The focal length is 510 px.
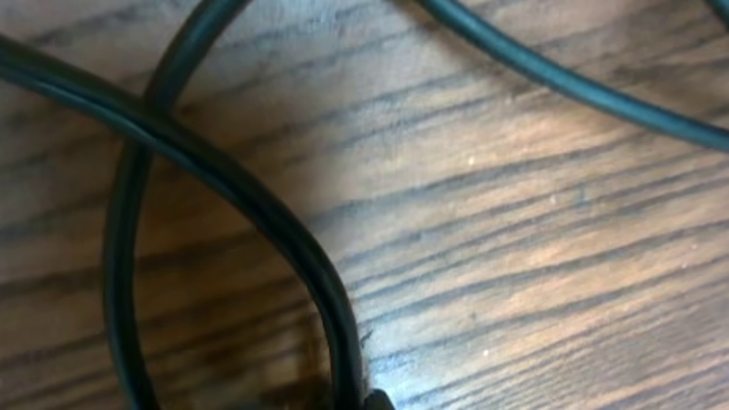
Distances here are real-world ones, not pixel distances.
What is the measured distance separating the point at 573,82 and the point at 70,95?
0.270 feet

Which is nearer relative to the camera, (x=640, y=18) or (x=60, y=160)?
(x=60, y=160)

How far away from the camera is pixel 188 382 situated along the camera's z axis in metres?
0.087

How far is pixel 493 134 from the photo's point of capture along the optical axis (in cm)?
9.4

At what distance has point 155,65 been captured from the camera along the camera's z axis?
7.6 centimetres

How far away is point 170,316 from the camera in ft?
0.275

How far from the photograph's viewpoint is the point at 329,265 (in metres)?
0.089

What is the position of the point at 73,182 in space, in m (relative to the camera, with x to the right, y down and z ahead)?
(-0.043, -0.003, 0.076)

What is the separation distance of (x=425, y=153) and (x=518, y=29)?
0.027m

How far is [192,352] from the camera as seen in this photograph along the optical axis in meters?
0.086

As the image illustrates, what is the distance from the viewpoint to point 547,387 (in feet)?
0.361

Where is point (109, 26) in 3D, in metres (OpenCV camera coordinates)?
(-0.036, -0.025, 0.073)

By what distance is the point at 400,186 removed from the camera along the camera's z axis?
91 millimetres

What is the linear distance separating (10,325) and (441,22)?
8.4 cm

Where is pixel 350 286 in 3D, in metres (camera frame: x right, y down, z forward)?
(-0.003, 0.015, 0.092)

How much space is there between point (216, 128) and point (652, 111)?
82 mm

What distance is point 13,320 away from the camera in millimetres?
77

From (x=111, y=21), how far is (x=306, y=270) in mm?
47

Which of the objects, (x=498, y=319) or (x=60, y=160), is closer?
(x=60, y=160)

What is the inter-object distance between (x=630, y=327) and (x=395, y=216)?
0.207ft
